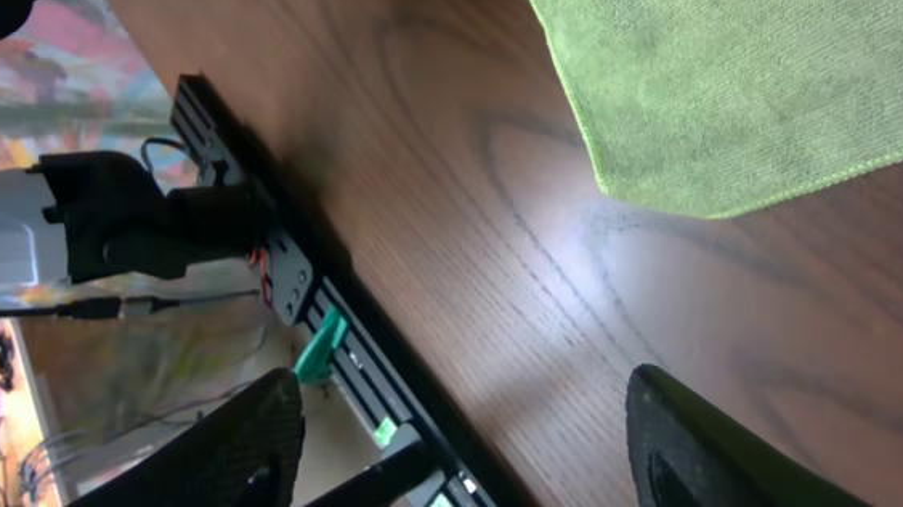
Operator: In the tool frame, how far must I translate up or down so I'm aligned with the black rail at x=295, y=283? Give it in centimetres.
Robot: down by 14.7 centimetres
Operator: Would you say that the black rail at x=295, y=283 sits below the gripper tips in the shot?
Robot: nope
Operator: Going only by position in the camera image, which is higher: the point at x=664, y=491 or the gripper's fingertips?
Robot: the gripper's fingertips
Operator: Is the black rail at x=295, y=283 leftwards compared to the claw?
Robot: yep
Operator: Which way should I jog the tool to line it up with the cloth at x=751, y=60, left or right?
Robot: right
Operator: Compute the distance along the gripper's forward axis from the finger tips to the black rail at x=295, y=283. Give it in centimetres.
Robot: 27.7 centimetres
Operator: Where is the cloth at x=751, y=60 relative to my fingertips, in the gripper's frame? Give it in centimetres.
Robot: right by 12.2 centimetres; up by 4.1 centimetres; forward by 15.2 centimetres
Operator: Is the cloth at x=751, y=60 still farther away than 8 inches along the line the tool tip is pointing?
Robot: nope
